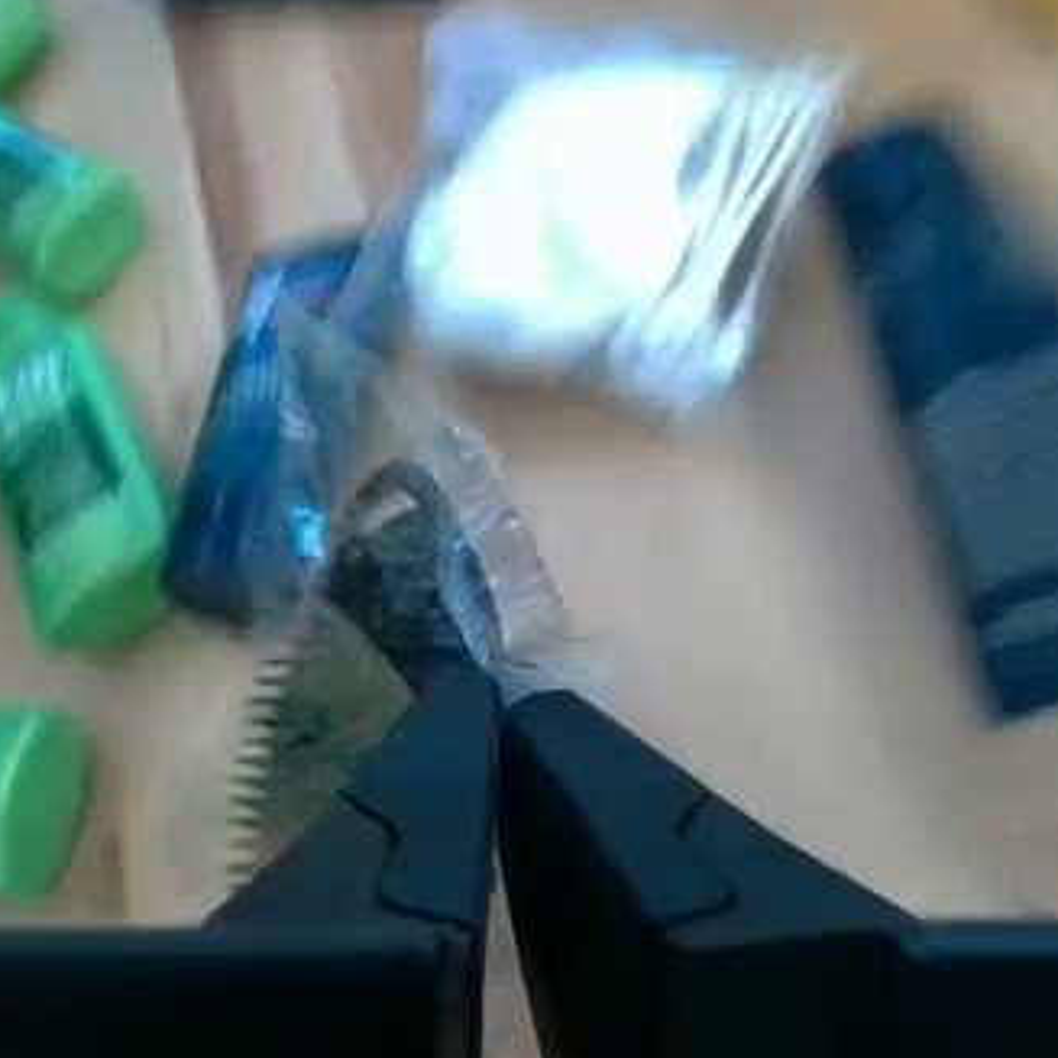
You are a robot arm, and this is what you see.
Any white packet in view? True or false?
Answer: true
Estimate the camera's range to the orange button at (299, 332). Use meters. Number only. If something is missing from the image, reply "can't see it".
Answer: can't see it
